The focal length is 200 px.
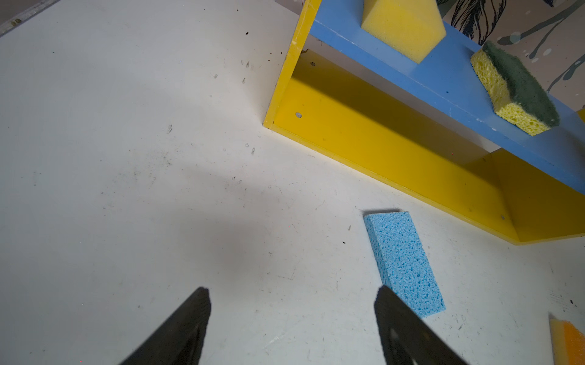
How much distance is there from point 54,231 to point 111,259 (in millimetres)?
49

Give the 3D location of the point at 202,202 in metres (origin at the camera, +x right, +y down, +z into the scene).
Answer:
(-0.095, 0.024, 0.221)

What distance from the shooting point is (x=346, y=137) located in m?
0.324

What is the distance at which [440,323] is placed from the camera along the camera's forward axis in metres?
0.263

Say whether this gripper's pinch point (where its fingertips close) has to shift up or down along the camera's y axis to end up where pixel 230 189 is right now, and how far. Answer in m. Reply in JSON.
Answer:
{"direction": "up", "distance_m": 0.038}

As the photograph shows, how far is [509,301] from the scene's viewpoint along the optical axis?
321 mm

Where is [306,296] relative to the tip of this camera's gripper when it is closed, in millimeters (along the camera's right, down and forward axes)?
(16, 67, 123)

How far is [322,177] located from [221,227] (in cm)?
14.8

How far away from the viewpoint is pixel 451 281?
29.8 cm

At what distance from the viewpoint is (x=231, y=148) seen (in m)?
0.259

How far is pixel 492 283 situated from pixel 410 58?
1.163ft

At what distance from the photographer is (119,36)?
0.883 feet

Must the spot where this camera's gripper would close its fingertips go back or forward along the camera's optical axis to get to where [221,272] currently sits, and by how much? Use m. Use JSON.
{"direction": "forward", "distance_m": 0.104}

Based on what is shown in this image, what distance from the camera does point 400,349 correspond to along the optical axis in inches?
3.03

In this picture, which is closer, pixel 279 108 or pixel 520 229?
pixel 279 108

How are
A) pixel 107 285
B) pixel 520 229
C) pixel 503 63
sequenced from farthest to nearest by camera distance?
1. pixel 520 229
2. pixel 503 63
3. pixel 107 285

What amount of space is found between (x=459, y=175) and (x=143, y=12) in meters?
0.588

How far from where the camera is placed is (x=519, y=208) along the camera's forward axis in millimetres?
392

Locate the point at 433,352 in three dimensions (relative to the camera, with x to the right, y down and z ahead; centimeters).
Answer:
(4.2, 4.8, 6.1)

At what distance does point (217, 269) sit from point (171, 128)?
0.527 ft

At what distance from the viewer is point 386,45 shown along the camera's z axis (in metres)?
0.203

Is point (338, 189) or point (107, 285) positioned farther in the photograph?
point (338, 189)

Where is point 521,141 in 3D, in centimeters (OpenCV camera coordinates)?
(25.1, -3.7, 22.4)

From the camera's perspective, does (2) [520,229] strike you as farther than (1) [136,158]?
Yes

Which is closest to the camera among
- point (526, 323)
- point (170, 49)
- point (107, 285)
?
point (107, 285)

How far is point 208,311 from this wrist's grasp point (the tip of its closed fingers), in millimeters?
39

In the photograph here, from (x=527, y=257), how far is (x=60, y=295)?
662 millimetres
